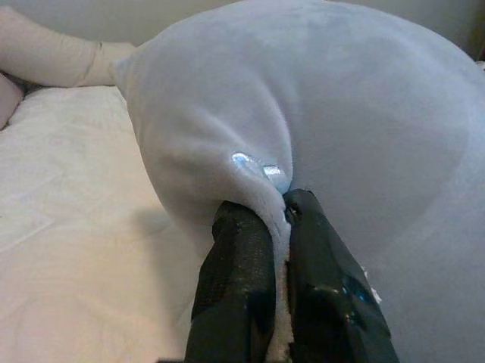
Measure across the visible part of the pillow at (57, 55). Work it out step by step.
Physical span ≈ 15.7 cm
Edge pixels: (49, 84), (64, 35)
Span in pixels = √((64 - 49)² + (84 - 35)²) = 51 px
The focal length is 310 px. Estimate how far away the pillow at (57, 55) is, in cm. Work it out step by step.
Depth = focal length × physical span / span in pixels = 310 × 15.7 / 51 = 95.4 cm
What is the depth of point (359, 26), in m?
0.148
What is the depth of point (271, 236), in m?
0.070
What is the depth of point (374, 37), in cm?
13.9
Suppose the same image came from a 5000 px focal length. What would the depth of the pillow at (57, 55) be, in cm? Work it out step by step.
Depth = focal length × physical span / span in pixels = 5000 × 15.7 / 51 = 1539.2 cm
